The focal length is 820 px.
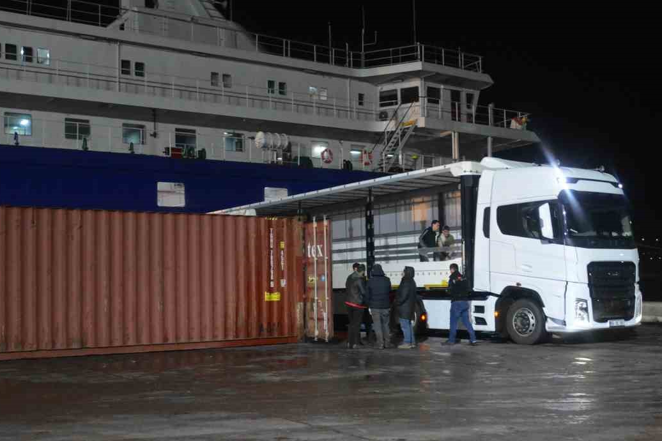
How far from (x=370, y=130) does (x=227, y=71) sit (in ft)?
20.2

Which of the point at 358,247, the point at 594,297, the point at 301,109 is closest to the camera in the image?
the point at 594,297

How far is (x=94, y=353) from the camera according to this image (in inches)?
592

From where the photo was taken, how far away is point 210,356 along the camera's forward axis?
48.4 feet

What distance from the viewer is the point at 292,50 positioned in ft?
108

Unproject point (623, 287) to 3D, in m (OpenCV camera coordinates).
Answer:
(5.44, 1.25, 15.23)

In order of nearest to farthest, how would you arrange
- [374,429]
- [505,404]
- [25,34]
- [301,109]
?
[374,429]
[505,404]
[25,34]
[301,109]

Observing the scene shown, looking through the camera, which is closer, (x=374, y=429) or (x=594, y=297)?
(x=374, y=429)

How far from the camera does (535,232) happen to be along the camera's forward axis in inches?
592

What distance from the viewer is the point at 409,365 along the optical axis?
12.6m

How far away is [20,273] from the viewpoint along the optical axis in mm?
14508

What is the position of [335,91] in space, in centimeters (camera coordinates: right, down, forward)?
(19, -506, 3258)

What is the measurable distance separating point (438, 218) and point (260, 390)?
797 centimetres

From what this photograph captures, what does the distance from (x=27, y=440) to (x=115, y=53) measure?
22756 mm

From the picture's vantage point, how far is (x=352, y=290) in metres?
15.6

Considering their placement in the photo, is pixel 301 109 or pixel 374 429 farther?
pixel 301 109

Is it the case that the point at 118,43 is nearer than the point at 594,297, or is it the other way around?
the point at 594,297

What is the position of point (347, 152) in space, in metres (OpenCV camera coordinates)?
(0.64, -2.66, 32.32)

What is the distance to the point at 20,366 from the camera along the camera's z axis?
43.7 ft

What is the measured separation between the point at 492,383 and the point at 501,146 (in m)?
27.9

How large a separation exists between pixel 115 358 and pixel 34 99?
44.7 ft

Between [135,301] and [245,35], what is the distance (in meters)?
19.0

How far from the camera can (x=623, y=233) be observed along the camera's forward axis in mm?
15571
